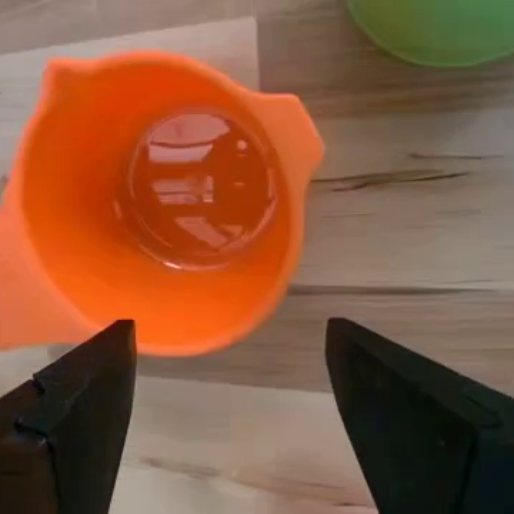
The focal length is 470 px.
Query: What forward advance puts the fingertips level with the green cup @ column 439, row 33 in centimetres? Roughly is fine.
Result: 3 cm.
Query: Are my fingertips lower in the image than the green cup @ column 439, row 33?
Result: Yes.
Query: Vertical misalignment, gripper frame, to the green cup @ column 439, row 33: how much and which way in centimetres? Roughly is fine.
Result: 7 cm up.
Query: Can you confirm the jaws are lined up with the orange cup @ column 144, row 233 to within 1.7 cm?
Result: No.
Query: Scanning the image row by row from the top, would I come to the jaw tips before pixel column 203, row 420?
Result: Yes.
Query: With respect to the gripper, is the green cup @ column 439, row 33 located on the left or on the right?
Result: Right.
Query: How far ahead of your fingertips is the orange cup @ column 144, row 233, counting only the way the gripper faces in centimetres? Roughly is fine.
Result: 6 cm.
